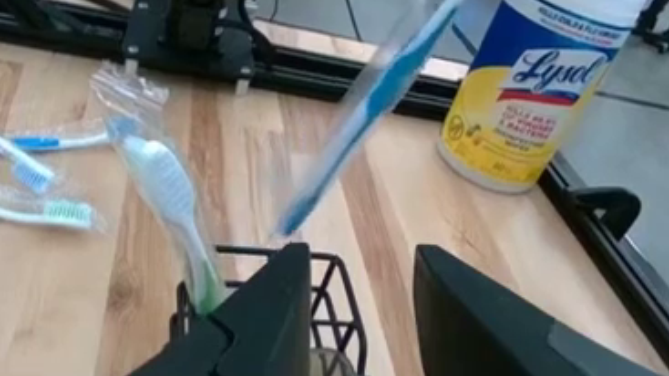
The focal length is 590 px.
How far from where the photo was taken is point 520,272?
1.617ft

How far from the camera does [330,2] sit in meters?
3.598

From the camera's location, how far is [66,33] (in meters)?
0.533

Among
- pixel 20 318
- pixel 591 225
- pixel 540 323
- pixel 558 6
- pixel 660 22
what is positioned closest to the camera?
pixel 540 323

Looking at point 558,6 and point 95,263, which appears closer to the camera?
point 95,263

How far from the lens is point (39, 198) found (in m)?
0.390

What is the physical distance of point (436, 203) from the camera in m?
0.536

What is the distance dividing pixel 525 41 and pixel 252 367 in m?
0.496

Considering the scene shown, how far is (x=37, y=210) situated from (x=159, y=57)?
8.64 inches

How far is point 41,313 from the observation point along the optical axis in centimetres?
32.3

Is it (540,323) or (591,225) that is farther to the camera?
(591,225)

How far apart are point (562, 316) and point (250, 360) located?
0.447 meters

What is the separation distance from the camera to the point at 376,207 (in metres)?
0.505

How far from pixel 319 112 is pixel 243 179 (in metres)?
0.159

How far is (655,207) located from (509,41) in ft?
8.583

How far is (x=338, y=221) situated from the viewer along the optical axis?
473 millimetres

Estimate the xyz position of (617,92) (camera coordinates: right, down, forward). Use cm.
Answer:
(182.6, -62.2, 388.3)

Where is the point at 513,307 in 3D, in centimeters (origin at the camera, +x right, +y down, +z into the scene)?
(2.4, 1.6, 8.0)

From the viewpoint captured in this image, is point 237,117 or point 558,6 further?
point 237,117

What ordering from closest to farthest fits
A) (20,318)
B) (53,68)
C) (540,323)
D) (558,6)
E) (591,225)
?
(540,323) → (20,318) → (558,6) → (53,68) → (591,225)

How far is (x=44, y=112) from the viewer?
18.32 inches

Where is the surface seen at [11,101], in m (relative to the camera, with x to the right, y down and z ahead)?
(-0.262, -0.070, 0.462)

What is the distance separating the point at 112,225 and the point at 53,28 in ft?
0.807
